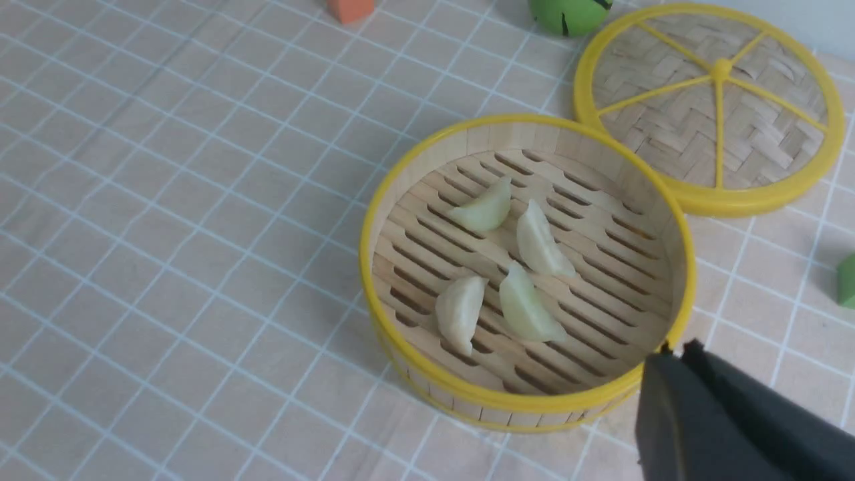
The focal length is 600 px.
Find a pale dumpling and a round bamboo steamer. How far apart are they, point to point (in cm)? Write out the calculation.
Pale dumpling: at (461, 298), depth ≈ 40.1 cm
Round bamboo steamer: at (530, 386), depth ≈ 37.7 cm
Gap in the image plane ≈ 6.7 cm
Depth gap = 40.1 - 37.7 = 2.4 cm
Straight-line distance = √(gap in the image plane² + depth gap²) = √(6.7² + 2.4²) = 7.1 cm
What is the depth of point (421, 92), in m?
0.537
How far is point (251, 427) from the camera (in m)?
0.421
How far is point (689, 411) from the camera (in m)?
0.090
